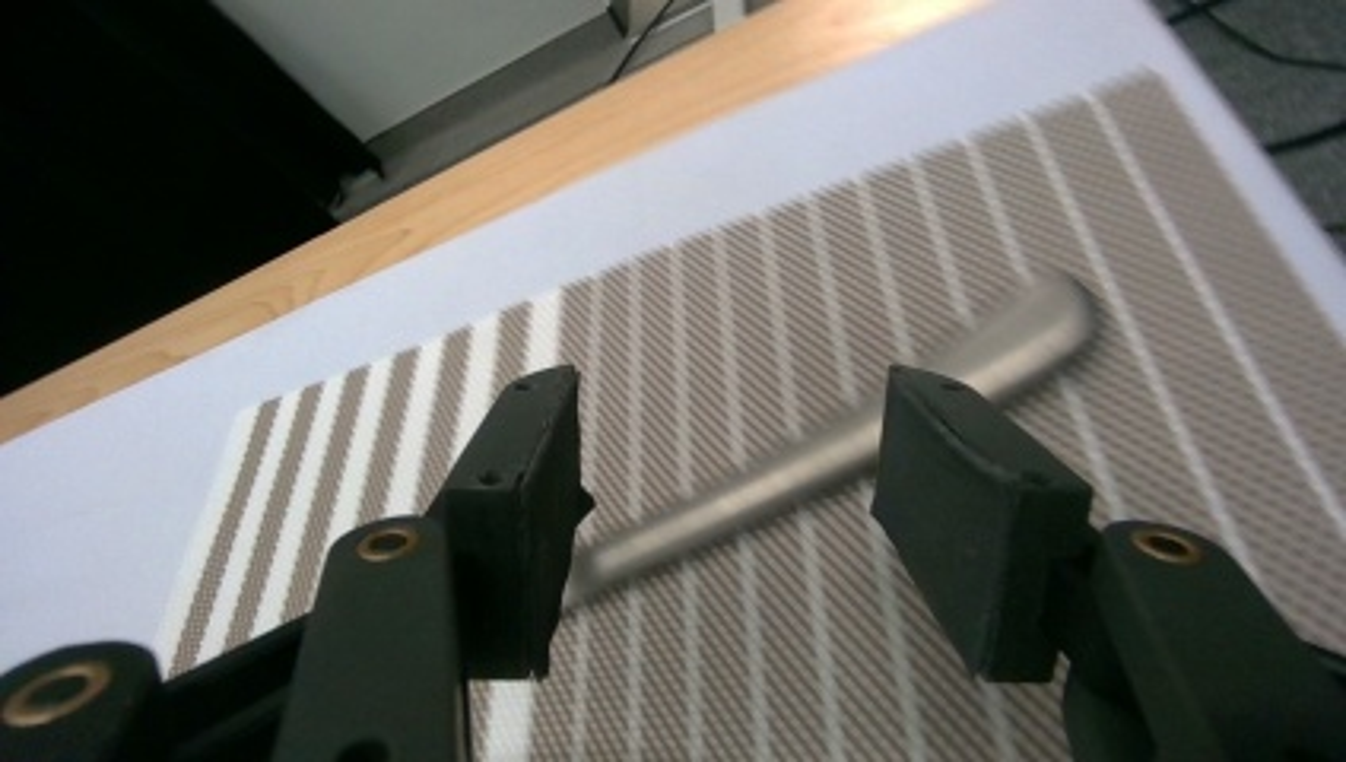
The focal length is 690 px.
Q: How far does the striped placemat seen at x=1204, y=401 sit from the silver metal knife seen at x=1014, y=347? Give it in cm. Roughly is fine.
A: Just about 3 cm.
